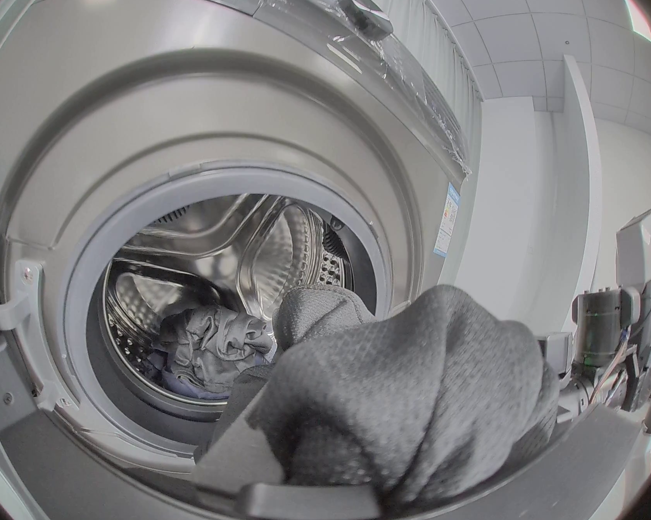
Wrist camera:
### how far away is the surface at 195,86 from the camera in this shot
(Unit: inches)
Around 3.1 in

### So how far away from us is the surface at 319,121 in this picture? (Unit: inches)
Around 5.2 in

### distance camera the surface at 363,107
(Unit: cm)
Around 14.4 cm

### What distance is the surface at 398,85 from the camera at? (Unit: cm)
Around 15.4 cm

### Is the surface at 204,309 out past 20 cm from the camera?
Yes

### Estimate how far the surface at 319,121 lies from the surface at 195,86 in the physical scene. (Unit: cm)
Around 9.0 cm

